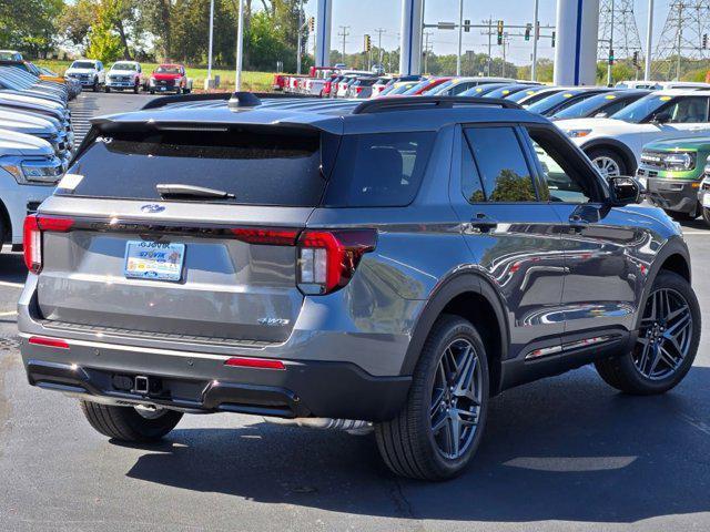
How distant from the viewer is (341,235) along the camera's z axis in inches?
210

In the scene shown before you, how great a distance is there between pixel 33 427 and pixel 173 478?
1.27 meters

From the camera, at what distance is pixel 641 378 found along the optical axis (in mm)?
7941

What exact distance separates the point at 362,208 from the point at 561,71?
37907 millimetres

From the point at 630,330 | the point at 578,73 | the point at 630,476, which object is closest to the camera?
the point at 630,476

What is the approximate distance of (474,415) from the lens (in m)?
6.22

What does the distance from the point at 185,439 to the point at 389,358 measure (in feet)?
5.70

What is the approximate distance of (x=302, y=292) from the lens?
209 inches

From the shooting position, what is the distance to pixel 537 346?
668cm

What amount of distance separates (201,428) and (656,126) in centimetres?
1548

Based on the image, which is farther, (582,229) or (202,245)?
(582,229)

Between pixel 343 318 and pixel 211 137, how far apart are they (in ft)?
3.33

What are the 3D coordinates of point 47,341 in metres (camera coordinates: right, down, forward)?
(-1.35, 0.33, 5.73)

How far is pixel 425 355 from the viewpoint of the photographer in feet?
18.8

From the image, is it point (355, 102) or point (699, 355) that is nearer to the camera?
point (355, 102)

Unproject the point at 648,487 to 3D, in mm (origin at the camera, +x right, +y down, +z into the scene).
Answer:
(1361, 1026, 6062)

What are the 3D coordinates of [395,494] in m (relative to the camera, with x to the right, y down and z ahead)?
(0.18, 1.03, 5.86)

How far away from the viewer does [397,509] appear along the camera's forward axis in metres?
5.65

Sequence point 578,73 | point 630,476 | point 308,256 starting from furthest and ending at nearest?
point 578,73, point 630,476, point 308,256

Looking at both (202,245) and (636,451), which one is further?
(636,451)

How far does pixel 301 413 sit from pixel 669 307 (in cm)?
356

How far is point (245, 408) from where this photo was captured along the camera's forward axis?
213 inches

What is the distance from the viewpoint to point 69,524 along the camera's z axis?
211 inches
